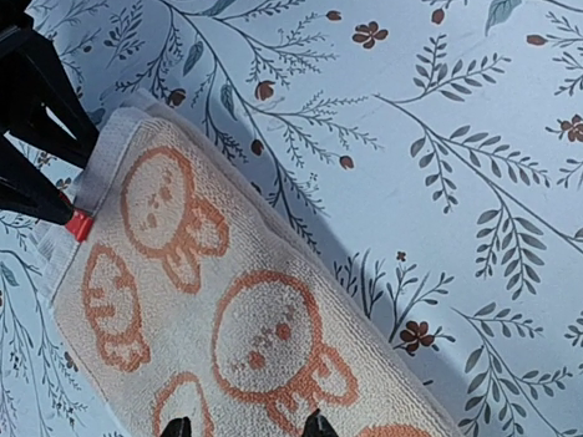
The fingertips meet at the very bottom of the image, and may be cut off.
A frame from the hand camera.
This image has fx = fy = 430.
**Question:** lateral/vertical alignment correction for the bare floral sheet at (x=420, y=86)
Answer in a sentence.
**Answer:** Lining the jaws up with the bare floral sheet at (x=420, y=86) requires a translation of 80 mm to the right and 67 mm up.

**Question:** The peach towel at (x=196, y=308) — how far ahead of the fingertips along the approach axis? Answer in a sentence.
**Answer:** The fingertips would draw level with the peach towel at (x=196, y=308) after a forward move of 79 mm.

**Question:** How far past the fingertips, in the pointing direction, is the bare floral sheet at (x=420, y=86)? Answer in a sentence.
**Answer:** Along where the gripper points, the separation between its tips and the bare floral sheet at (x=420, y=86) is 121 mm.

**Question:** How much left-right adjustment before the fingers are lined up with the peach towel at (x=196, y=308)? Answer in a sentence.
**Answer:** The arm's lateral step to align the jaws with the peach towel at (x=196, y=308) is 20 mm to the left.

